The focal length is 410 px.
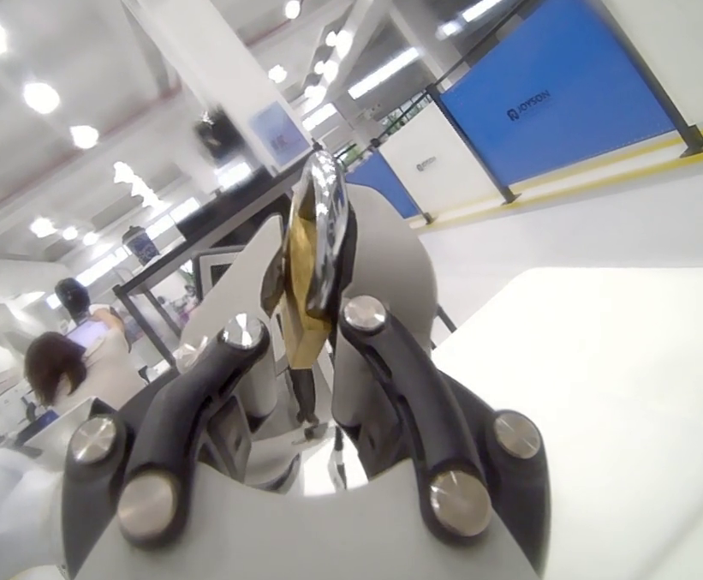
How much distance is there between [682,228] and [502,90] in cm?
144.5

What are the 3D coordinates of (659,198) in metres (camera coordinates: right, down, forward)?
(1.414, -0.417, 1.885)

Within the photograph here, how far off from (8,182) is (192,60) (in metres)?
2.963

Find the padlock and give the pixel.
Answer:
(297,292)

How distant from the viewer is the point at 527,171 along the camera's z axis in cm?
296.9

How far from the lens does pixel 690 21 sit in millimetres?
1548

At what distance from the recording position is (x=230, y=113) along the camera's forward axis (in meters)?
2.441

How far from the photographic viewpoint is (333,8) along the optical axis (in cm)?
451.1

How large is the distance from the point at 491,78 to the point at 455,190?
1.351 meters

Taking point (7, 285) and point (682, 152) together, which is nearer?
point (682, 152)

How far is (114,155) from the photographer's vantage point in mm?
4355

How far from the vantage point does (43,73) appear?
2883 mm

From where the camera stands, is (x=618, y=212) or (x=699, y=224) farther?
(x=618, y=212)

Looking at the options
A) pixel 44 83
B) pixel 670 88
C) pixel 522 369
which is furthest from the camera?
pixel 44 83

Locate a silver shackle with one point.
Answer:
(326,201)

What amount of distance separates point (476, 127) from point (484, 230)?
779mm

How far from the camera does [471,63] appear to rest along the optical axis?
257.7 centimetres

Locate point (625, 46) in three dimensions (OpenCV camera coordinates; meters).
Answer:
(1.302, -1.135, 1.812)

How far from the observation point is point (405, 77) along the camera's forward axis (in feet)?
17.678
